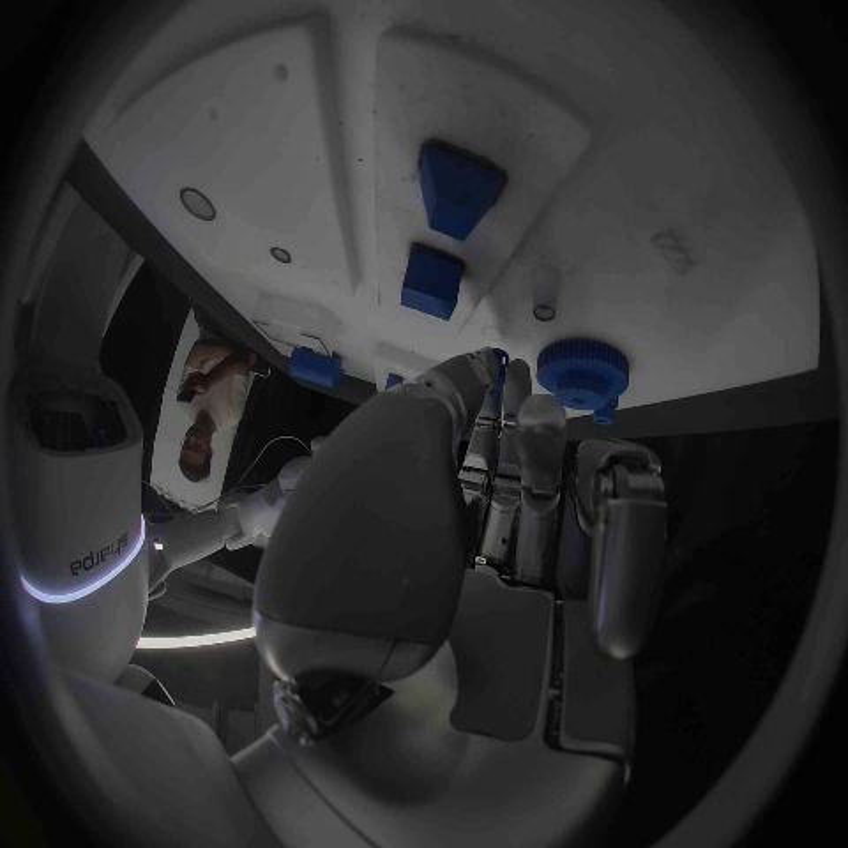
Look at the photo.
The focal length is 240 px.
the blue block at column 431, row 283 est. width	20 mm.
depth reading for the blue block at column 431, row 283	83 mm.
